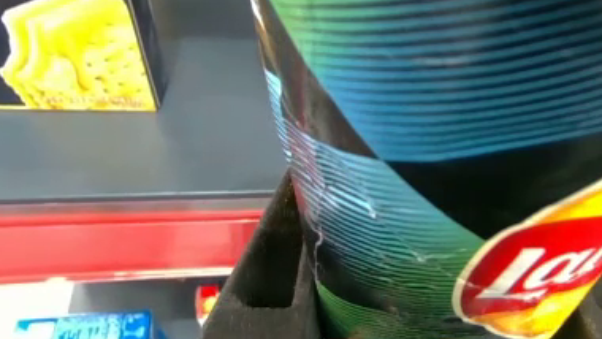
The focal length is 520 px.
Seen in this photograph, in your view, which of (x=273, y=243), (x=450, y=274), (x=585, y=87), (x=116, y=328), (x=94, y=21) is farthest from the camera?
(x=116, y=328)

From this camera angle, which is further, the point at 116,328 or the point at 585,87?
the point at 116,328

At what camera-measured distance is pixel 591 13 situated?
1.38 inches

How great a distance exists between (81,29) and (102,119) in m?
0.058

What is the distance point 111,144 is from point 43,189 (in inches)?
1.56

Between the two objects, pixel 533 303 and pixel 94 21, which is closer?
pixel 533 303

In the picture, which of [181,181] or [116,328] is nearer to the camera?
[181,181]

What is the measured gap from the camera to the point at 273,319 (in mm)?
80

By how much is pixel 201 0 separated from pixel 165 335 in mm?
392

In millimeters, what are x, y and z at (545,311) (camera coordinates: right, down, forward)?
(34, 20, 67)

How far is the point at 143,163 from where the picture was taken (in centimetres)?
29.2

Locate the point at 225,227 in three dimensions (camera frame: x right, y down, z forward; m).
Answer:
(-0.039, 0.031, 0.285)

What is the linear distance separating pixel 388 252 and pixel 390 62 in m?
0.027

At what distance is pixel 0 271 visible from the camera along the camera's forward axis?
11.35 inches

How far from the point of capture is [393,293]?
68 mm

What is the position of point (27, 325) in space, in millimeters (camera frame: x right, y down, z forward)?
(-266, 155, 552)

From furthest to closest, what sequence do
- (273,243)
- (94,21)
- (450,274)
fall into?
(94,21), (273,243), (450,274)

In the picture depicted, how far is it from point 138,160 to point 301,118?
0.252 meters

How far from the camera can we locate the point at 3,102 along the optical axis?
0.305 meters

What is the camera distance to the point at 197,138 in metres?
0.303

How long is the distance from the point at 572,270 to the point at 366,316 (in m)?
0.030

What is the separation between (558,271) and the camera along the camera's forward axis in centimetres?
5.9

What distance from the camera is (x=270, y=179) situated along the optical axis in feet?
0.941
